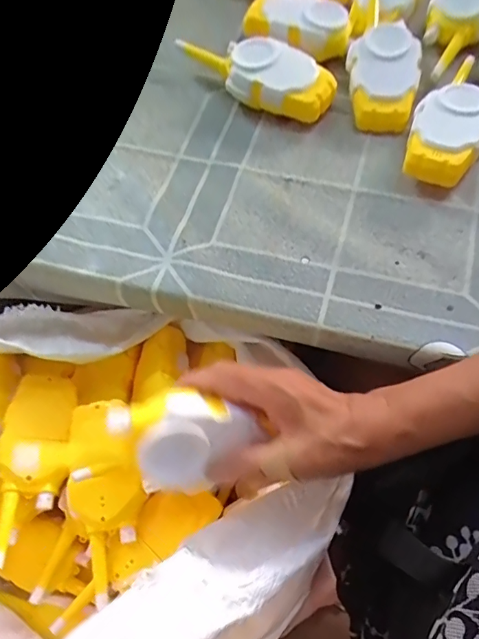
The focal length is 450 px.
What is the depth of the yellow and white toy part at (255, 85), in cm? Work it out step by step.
Endpoints: (174, 43), (334, 96)
Real size ≈ 16.1 cm
Apparent size = sqrt((334 - 174)^2 + (96 - 43)^2) = 169 px
Depth = focal length * real size / apparent size = 450 * 16.1 / 169 = 42.9 cm
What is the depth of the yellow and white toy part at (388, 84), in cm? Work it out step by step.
Endpoints: (383, 22), (383, 133)
Real size ≈ 10.4 cm
Apparent size = 133 - 22 = 111 px
Depth = focal length * real size / apparent size = 450 * 10.4 / 111 = 42.2 cm
